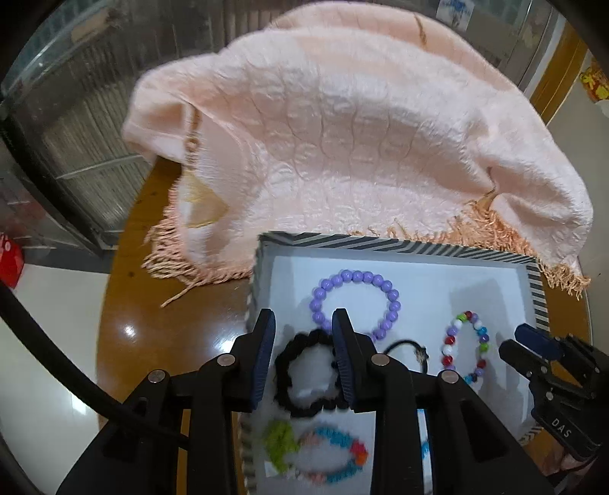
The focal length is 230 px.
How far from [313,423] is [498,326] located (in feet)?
0.703

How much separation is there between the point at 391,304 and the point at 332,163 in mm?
140

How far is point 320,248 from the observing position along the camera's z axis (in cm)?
17.7

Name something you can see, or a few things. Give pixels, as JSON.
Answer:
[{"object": "black bracelet", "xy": [305, 375]}]

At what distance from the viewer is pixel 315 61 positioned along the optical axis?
0.442ft

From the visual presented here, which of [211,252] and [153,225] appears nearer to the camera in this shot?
[211,252]

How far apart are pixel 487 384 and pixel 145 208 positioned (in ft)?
1.317

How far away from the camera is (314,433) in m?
0.131

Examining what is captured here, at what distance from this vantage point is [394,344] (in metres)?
0.168

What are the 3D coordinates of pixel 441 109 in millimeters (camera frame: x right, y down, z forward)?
(124, -133, 155)

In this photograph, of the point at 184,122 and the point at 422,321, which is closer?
the point at 184,122

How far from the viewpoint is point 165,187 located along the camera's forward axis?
0.713ft

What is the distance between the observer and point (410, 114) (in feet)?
0.494

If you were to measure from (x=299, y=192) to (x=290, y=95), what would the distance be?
0.312 feet

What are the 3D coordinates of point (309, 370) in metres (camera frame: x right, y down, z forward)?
(0.003, 0.083, 0.155)

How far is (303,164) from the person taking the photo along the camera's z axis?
0.702 ft

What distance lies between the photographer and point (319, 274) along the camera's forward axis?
0.612ft

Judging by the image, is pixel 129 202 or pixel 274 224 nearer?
pixel 274 224
